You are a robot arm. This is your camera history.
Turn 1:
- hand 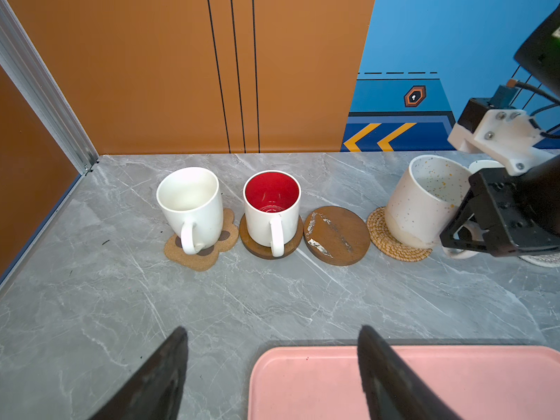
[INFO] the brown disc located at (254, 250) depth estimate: 371 mm
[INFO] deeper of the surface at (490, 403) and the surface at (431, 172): The surface at (431, 172)
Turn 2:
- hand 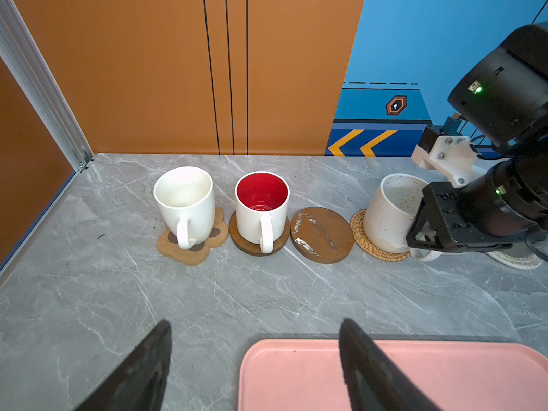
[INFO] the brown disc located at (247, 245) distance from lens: 380 mm
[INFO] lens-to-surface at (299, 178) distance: 520 mm
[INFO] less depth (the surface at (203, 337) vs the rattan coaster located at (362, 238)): The surface at (203, 337)
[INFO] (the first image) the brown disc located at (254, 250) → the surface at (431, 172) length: 280 mm
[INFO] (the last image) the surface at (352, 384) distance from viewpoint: 87 mm
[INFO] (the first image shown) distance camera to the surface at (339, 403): 261 mm
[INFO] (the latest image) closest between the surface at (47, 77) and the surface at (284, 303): The surface at (284, 303)
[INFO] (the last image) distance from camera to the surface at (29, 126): 412 mm
